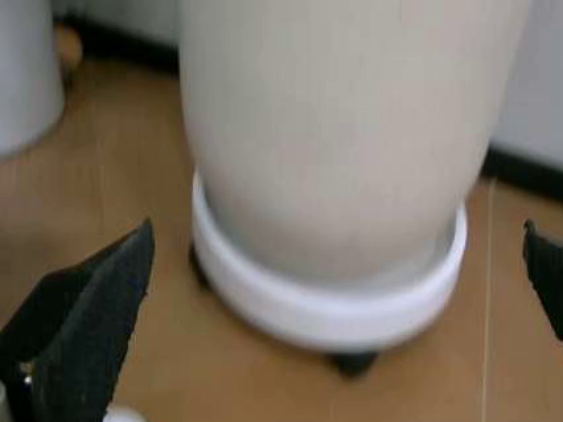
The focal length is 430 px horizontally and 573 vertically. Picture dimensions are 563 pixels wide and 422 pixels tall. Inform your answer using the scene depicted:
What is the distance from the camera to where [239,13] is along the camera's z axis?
364mm

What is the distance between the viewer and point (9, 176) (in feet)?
2.43

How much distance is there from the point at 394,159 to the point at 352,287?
12.9 cm

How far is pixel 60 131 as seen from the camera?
839 mm

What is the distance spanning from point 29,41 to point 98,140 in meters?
0.17

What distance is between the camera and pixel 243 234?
0.48 meters

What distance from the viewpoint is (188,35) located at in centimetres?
43.0

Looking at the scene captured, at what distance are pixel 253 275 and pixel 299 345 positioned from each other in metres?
0.10

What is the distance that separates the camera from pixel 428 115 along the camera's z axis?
379 mm

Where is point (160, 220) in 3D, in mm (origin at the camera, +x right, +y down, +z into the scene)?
(-190, 12, 679)

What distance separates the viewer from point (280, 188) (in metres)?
0.42

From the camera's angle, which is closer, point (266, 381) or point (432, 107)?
point (432, 107)

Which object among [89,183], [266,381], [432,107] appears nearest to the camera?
[432,107]

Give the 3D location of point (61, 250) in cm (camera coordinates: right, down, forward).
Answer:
(-31.8, 4.4, 62.2)

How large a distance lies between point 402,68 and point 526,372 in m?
0.36

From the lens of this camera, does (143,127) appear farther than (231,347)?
Yes

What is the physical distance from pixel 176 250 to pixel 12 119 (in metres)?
0.40

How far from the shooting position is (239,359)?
0.51 m

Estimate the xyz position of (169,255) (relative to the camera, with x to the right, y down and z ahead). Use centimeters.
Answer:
(-16.2, 5.0, 62.7)

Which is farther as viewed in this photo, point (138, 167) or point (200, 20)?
point (138, 167)

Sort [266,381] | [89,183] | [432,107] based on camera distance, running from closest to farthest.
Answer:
[432,107]
[266,381]
[89,183]

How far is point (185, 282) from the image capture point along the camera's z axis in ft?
1.94

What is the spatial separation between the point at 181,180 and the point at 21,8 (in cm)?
34.8
